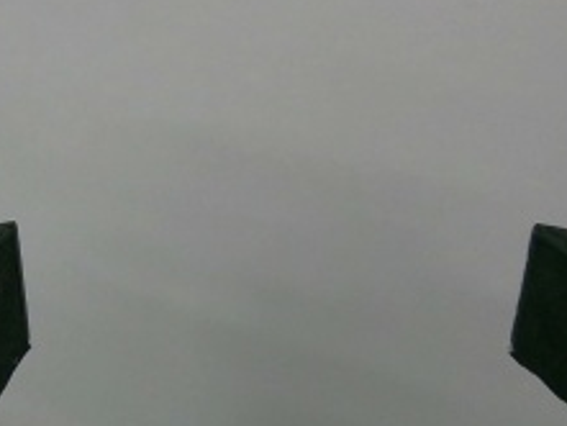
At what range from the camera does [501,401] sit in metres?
0.154

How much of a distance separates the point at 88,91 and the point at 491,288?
15.3cm

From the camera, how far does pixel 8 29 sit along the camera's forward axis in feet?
0.712

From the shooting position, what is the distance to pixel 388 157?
0.659 feet

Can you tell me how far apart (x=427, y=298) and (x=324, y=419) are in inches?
1.92

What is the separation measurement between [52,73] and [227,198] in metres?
0.089

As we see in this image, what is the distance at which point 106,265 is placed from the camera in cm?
16.0

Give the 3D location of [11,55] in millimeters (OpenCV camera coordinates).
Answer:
(-107, -62, 208)

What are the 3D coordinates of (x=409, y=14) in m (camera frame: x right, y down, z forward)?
(0.055, -0.089, 0.256)

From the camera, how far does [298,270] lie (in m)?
0.168

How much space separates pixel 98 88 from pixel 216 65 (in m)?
0.047

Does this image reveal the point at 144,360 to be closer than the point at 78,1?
Yes

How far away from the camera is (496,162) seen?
0.207m

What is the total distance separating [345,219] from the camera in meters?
0.182

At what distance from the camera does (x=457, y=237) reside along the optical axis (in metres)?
0.184

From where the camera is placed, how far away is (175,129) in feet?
0.641

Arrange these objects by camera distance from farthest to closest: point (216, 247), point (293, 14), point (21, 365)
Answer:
point (293, 14) → point (216, 247) → point (21, 365)

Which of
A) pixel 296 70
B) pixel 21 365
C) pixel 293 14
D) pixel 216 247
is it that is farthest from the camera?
pixel 293 14

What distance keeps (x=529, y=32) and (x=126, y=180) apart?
0.191m

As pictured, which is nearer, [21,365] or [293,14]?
[21,365]

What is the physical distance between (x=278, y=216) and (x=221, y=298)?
35 millimetres

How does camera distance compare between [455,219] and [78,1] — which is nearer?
[455,219]

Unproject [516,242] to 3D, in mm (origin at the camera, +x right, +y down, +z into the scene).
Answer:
(73, 9, 186)
